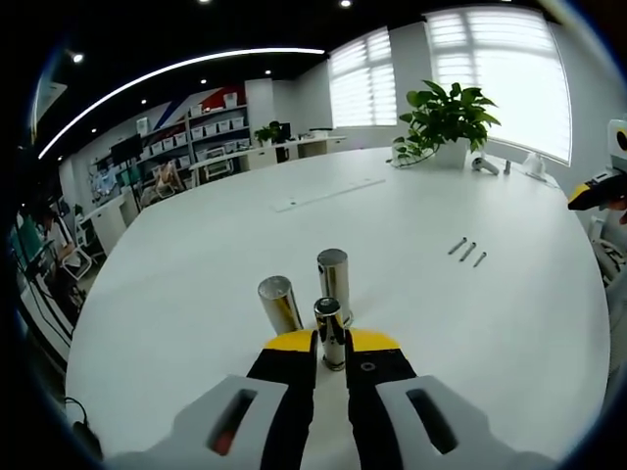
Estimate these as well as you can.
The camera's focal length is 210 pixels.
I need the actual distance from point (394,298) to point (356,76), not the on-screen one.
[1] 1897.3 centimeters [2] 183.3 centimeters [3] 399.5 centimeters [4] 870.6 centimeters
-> [3]
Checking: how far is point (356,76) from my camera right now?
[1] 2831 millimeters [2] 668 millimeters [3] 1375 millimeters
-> [1]
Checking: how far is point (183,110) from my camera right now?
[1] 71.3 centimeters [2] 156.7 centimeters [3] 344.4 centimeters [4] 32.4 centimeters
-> [3]
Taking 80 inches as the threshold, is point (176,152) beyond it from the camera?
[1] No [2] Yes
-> [2]
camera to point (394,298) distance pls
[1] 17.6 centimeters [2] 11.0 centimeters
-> [1]
